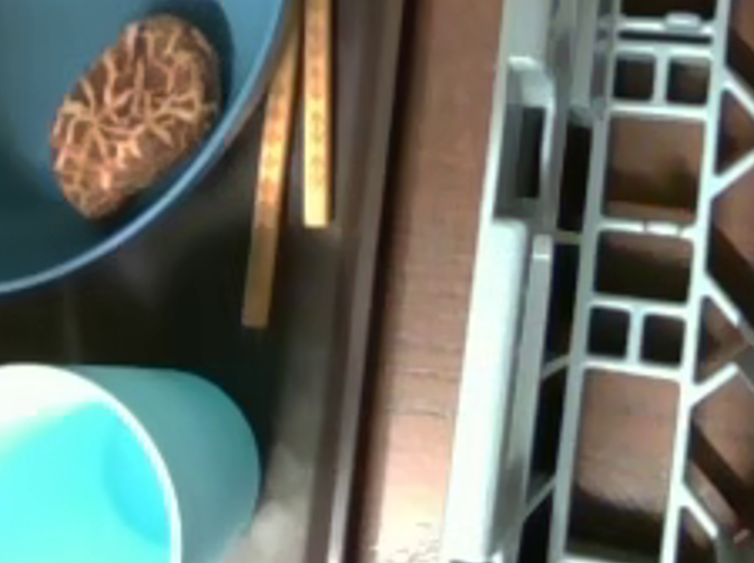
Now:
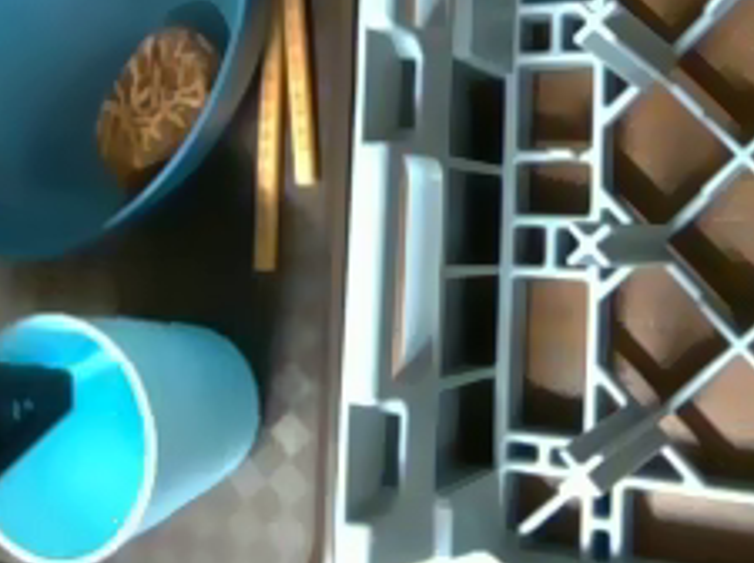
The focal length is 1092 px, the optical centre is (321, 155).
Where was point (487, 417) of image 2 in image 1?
[543, 536]
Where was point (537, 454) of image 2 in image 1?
out of view
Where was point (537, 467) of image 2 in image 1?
out of view
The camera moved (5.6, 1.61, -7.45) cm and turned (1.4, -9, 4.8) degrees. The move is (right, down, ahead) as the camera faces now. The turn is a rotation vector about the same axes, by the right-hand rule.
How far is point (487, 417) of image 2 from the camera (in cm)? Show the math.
Match in image 1: (543, 536)
Lens distortion: small
Corrected for the turn = (543, 536) rotated by (-1.4, 9, -4.8) degrees = (767, 557)
Shift in x = 767 - 487 = 280 px
Pixels from centre = 767 - 321 = 446 px
Depth = (focal length * move right - pixels from centre * move ahead) / shift = (1092 * 5.6 - 446 * (-7.45)) / 280 = (6115.2 - (-3322.7)) / 280 = 9437.9 / 280 = 33.7 cm
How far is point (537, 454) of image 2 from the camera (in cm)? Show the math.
Match in image 1: out of view, so can't triangulate
Depth: about 33.7 cm
